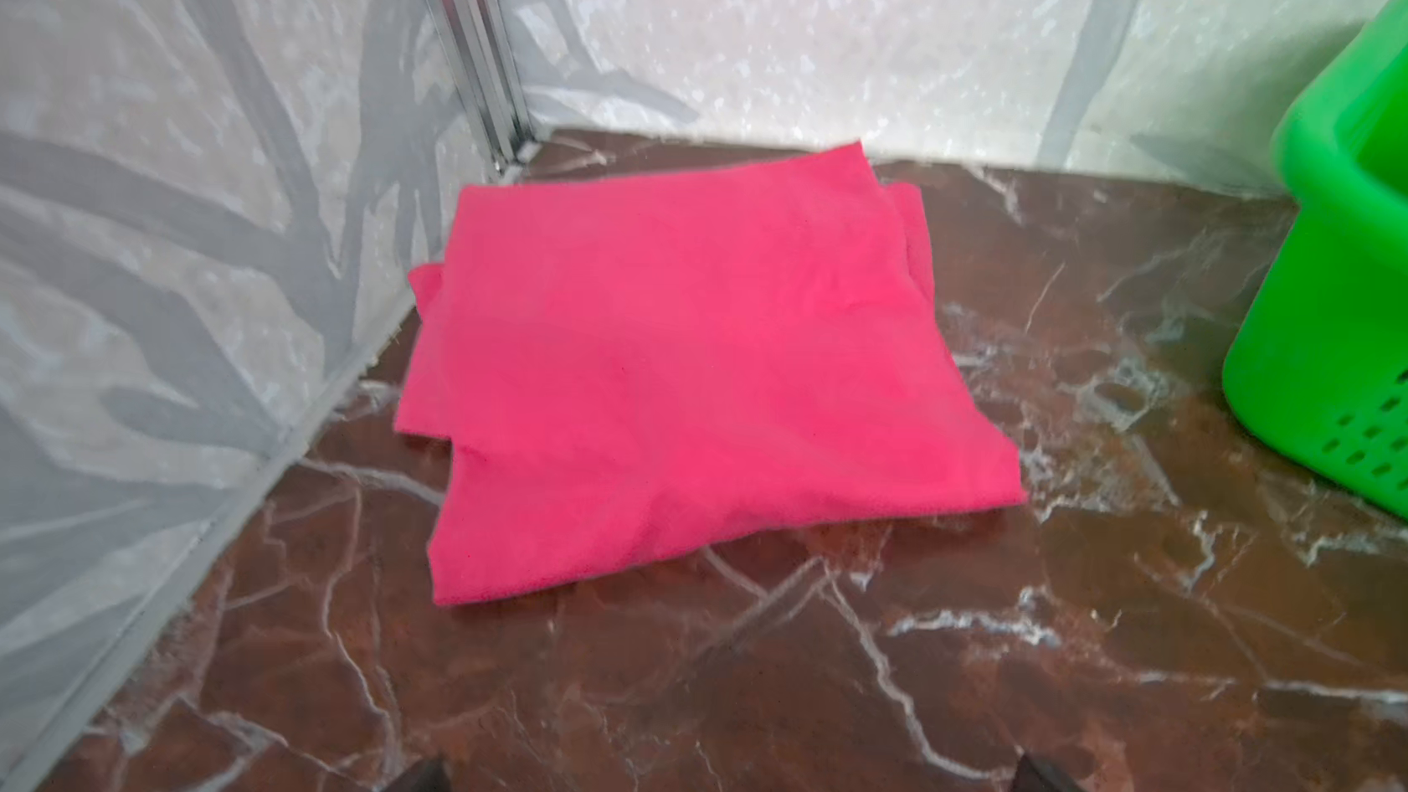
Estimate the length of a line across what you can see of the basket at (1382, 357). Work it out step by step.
Real span ≈ 16.9 cm
Opposite edges: (1379, 14), (1379, 504)
Apparent span = 504 - 14 = 490 px
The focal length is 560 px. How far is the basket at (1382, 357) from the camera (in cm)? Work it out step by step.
Distance from the camera = focal length × real span / apparent span = 560 × 16.9 / 490 = 19.3 cm
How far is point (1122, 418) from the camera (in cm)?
23.7
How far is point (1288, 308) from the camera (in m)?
0.196
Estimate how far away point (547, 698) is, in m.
0.180
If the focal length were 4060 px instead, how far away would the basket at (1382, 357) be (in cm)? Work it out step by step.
Distance from the camera = focal length × real span / apparent span = 4060 × 16.9 / 490 = 140.0 cm
